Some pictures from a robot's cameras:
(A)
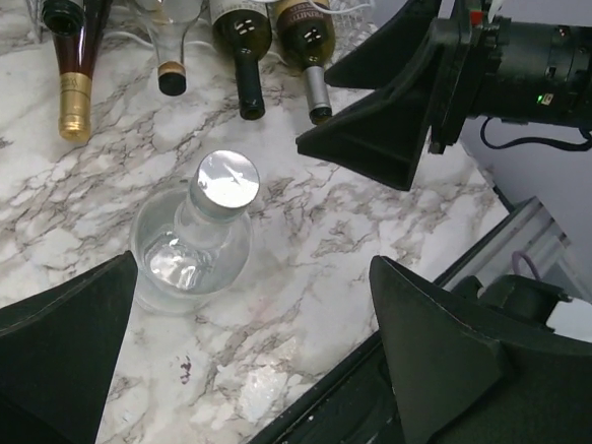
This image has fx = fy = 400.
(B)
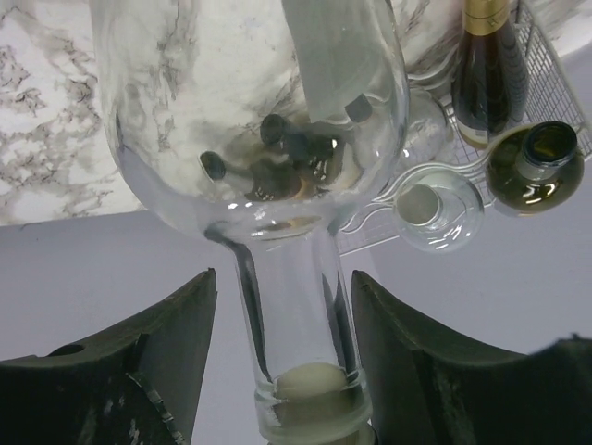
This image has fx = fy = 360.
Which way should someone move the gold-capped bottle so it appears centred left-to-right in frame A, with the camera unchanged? right
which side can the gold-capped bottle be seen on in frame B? right
